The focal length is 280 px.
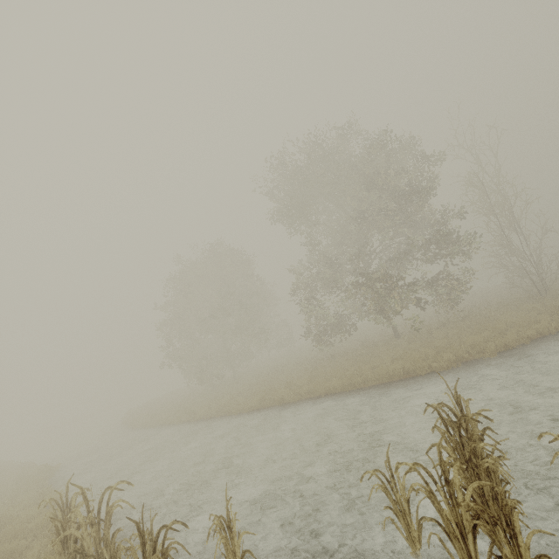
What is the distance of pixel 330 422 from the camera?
10.3m

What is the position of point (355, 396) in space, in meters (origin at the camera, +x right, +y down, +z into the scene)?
(3.30, 5.07, 12.05)

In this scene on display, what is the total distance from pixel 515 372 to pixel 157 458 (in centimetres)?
1497

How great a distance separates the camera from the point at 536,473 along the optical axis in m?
4.85

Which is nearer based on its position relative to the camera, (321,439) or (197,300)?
(321,439)

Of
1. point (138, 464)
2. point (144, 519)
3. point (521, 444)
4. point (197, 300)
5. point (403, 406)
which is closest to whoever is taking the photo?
point (521, 444)

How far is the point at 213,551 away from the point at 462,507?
16.0 feet

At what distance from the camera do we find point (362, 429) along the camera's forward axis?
29.1 ft

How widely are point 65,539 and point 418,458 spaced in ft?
22.9

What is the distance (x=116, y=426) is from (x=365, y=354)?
2626 centimetres

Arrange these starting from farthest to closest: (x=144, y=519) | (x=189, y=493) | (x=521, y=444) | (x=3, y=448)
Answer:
(x=3, y=448) → (x=189, y=493) → (x=144, y=519) → (x=521, y=444)

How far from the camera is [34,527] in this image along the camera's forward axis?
8.05m

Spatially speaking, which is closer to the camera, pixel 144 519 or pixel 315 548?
pixel 315 548

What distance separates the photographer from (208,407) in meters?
19.1

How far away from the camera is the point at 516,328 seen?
41.7ft

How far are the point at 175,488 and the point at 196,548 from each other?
396 centimetres

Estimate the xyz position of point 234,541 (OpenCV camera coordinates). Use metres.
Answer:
(-0.65, 3.77, 4.02)

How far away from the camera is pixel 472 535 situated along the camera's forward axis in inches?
125

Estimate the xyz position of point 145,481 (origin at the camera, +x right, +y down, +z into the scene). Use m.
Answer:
(-5.07, 7.64, 10.56)

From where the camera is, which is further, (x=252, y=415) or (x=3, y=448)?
(x=3, y=448)

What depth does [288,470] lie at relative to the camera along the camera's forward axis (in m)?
7.86

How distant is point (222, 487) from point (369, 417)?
510 cm
